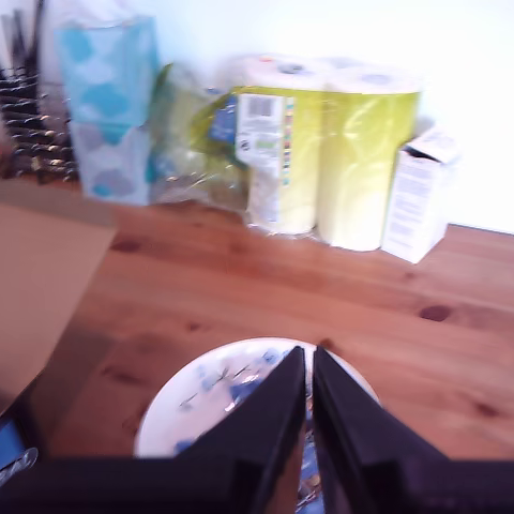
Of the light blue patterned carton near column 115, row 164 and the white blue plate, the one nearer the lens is the white blue plate.
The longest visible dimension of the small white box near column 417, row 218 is 17.1 cm.
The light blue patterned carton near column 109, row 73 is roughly 12.8 cm across.
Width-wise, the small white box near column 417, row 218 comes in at 6.7 cm.
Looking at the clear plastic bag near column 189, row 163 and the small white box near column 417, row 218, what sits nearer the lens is the small white box.
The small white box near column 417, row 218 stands 15.4 cm high.
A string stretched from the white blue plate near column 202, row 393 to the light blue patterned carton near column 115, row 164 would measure 41.9 cm.
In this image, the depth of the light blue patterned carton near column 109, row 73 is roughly 63.4 cm.
